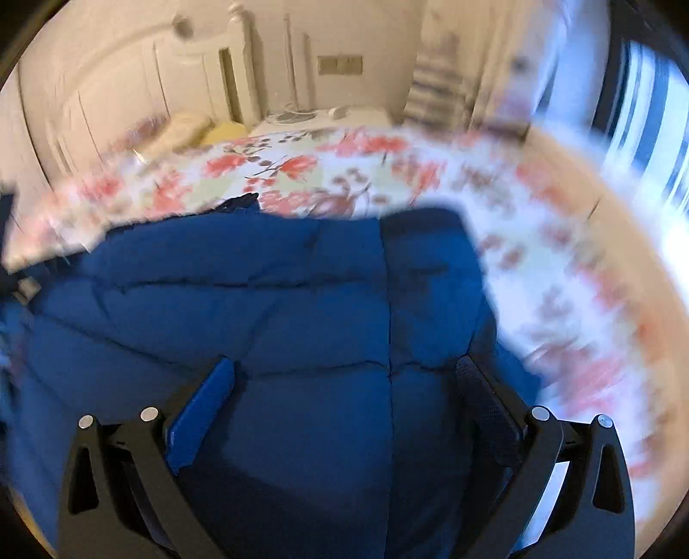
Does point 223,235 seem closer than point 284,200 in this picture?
Yes

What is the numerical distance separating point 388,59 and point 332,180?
910 millimetres

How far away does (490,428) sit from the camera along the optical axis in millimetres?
72

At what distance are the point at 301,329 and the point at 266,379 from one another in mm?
28

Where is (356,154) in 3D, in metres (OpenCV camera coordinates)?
(0.013, -0.168, 0.316)

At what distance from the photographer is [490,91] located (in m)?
0.316

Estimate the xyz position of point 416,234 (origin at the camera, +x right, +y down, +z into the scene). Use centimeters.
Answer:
(3.8, -2.7, 13.9)

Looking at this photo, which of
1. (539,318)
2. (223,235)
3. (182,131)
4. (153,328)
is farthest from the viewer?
(182,131)

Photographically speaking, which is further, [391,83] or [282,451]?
[391,83]

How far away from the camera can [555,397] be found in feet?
0.409

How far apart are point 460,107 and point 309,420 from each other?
32.42 inches

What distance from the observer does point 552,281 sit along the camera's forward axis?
0.183 meters

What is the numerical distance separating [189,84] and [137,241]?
1.129m

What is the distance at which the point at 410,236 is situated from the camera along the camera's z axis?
139 millimetres

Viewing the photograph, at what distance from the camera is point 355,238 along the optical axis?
140 millimetres

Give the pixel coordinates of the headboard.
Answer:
(142, 78)

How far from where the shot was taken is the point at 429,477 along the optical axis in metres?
0.087

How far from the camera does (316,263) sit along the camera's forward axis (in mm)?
133
